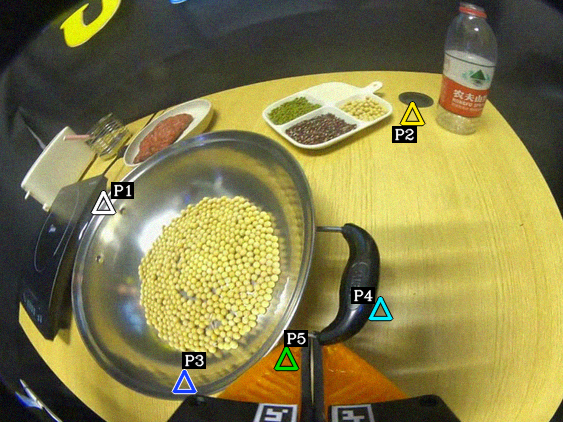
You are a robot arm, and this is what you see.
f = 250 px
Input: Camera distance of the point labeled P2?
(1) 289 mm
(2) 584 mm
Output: 1
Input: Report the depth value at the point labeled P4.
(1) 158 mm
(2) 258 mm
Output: 1
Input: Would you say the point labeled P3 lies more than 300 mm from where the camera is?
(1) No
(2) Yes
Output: 1
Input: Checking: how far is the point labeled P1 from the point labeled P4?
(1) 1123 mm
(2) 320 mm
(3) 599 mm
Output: 2
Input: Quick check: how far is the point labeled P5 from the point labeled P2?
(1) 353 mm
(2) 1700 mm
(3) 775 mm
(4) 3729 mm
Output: 1
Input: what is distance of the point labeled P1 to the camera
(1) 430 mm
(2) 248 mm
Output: 2
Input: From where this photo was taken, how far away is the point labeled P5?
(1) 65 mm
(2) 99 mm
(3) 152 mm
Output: 2
